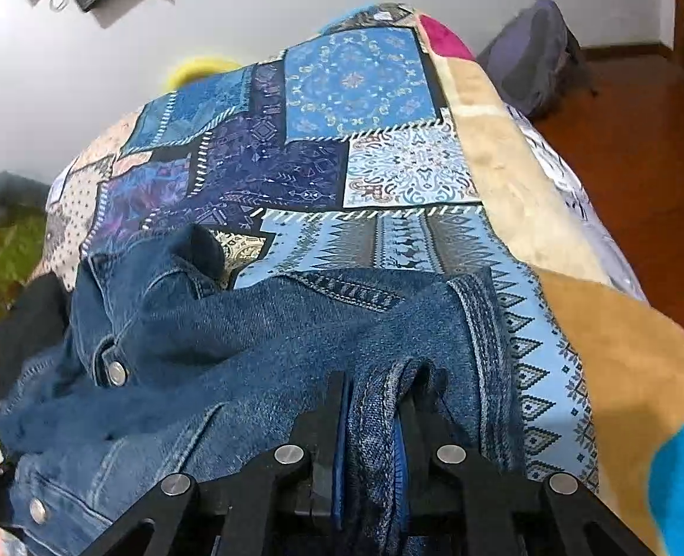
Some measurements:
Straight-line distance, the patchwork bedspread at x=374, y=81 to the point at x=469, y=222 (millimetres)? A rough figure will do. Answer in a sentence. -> From the patchwork bedspread at x=374, y=81 to the point at x=469, y=222 it is 271 mm.
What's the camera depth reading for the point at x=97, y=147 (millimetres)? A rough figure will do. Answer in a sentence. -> In camera coordinates, the point at x=97, y=147 has a depth of 512 mm.
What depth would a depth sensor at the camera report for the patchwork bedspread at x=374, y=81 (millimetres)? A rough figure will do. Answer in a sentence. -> The patchwork bedspread at x=374, y=81 appears at a camera distance of 426 mm.
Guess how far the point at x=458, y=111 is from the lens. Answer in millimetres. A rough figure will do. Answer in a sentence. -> Measured from the camera, the point at x=458, y=111 is 390 mm away.
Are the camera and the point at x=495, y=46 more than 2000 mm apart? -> no
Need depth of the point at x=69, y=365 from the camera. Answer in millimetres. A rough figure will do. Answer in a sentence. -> The distance from the camera to the point at x=69, y=365 is 242 mm.
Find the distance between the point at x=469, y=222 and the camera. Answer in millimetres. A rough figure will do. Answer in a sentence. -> Judging by eye, the point at x=469, y=222 is 271 mm from the camera.
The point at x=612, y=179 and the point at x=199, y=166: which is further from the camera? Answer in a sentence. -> In this photo, of the point at x=612, y=179 and the point at x=199, y=166, the more distant one is the point at x=612, y=179.
